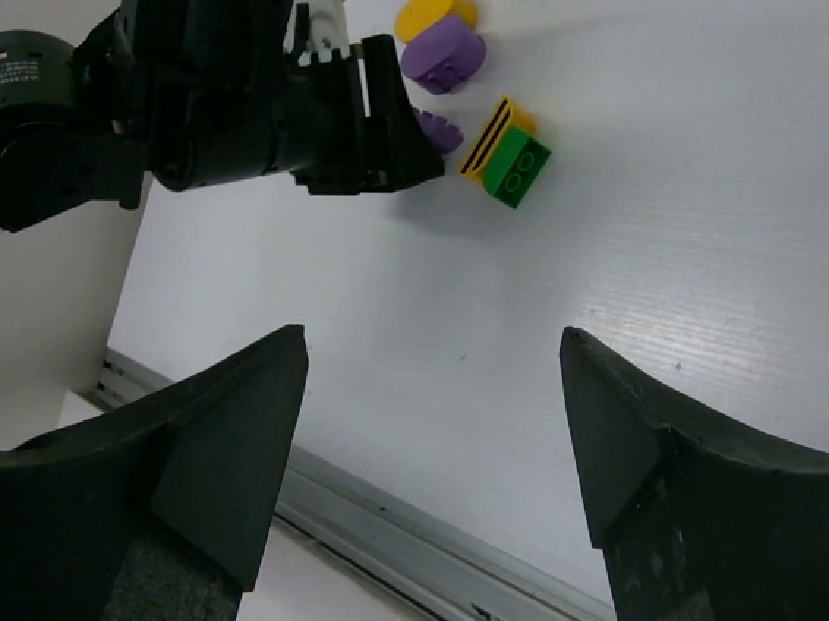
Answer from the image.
Prompt: how much further does the gripper need to advance to be level with the green brick
I need it in centimetres. Format: JSON
Response: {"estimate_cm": 21.6}

Prompt: fingertips—the lego near [438, 2] distance? I need it in centimetres. Format: JSON
Response: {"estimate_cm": 37.5}

Prompt: Looking at the image, does the green brick sit to the right of the end effector? Format: JSON
Response: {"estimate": true}

